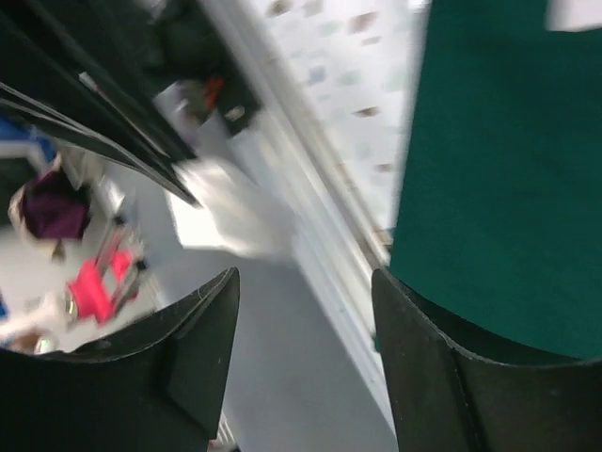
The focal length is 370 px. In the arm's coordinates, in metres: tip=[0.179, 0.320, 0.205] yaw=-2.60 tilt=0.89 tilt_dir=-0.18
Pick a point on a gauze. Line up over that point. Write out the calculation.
Gauze: at (227, 217)
Going straight down, the gripper lands at: (475, 195)
Error right in the picture ≈ -0.016 m
Error up in the picture ≈ 0.026 m (measured in the arm's xy plane; from this camera angle, the point appears below the landing spot)
Picture right, in the arm's axes = (cos(yaw), sin(yaw)) = (cos(-2.60), sin(-2.60)) = (-0.857, -0.516)
Picture up, in the arm's axes = (-sin(yaw), cos(yaw)) = (0.516, -0.857)
Move = error right · picture right + error up · picture up = -0.016 · (-0.857, -0.516) + 0.026 · (0.516, -0.857) = (0.027, -0.014) m
New position = tip + move = (0.179, 0.320) + (0.027, -0.014) = (0.206, 0.306) m
Distance to move = √(0.027² + (-0.014)²) = 0.030 m
Lined up already (within 0.02 m)? 0.030 ≥ 0.02, so no
